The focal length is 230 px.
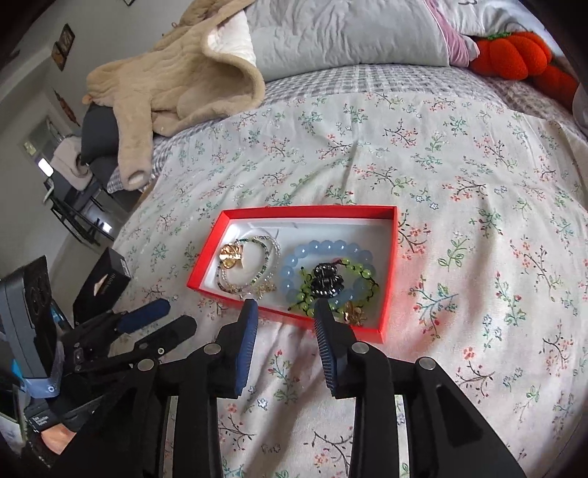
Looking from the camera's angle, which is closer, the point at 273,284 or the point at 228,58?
the point at 273,284

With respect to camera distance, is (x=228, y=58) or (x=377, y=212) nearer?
(x=377, y=212)

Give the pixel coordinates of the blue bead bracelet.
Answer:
(292, 263)

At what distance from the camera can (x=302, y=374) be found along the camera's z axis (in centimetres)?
16.9

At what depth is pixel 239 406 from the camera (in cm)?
17.0

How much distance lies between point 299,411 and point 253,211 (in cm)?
19.0

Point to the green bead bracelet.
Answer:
(305, 303)

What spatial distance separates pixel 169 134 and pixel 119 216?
2181 mm

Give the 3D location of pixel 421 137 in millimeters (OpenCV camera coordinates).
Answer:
(206, -171, 273)

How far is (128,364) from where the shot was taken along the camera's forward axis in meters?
0.119

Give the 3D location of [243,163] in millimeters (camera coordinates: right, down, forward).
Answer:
(-87, -165, 414)

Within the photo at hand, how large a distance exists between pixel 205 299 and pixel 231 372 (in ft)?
0.649

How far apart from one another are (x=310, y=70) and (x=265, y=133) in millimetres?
353

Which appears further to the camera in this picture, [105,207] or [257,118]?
[105,207]

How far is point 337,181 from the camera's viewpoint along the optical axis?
0.273 meters

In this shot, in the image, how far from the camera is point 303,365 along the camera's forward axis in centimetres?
17.4

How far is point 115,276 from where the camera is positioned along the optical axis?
0.328 m

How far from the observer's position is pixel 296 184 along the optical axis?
30.4 centimetres

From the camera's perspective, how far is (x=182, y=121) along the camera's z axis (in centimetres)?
65.0
